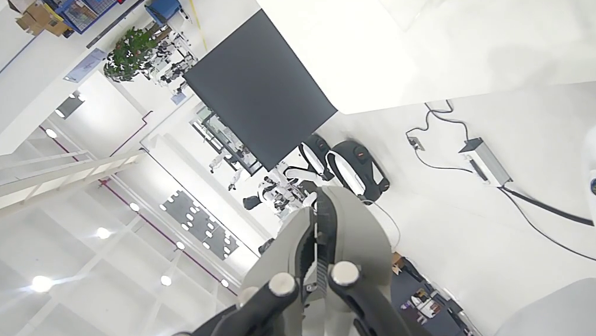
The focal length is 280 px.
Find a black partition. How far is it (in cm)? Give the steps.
Position in the image: (257, 95)
Opposite edges: (221, 42), (304, 140)
Span in the image = √((304 - 221)² + (140 - 42)²) = 128 px
True span ≈ 77.4 cm
Distance = focal length × true span / span in the image = 280 × 77.4 / 128 = 169.3 cm
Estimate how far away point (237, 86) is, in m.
1.688
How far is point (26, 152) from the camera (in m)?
4.309
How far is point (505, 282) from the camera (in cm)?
235.2
